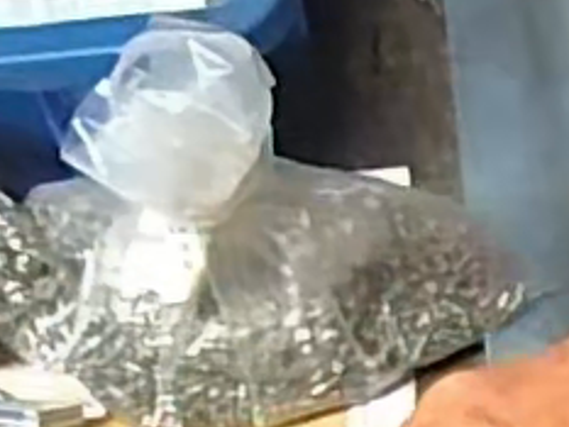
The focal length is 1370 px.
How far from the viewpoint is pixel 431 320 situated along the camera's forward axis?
35.6 centimetres

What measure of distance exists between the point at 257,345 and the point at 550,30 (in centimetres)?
15.3

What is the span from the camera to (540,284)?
0.36 meters

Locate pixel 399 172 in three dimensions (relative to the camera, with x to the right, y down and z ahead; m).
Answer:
(0.034, -0.012, 0.409)

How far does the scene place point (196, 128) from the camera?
0.28 meters

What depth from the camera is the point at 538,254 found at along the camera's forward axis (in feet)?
1.21

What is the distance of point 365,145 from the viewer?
0.42 meters

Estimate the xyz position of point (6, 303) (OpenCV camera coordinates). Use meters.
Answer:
(-0.075, 0.024, 0.367)

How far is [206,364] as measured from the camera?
35.7 centimetres

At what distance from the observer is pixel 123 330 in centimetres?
36.2

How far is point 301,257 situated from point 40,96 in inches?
3.41

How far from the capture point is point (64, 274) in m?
0.37

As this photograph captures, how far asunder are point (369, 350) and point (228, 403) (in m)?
0.04

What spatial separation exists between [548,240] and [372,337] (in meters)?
0.06

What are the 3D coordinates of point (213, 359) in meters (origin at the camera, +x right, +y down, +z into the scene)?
(-0.018, 0.038, 0.355)

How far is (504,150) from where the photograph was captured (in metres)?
0.40
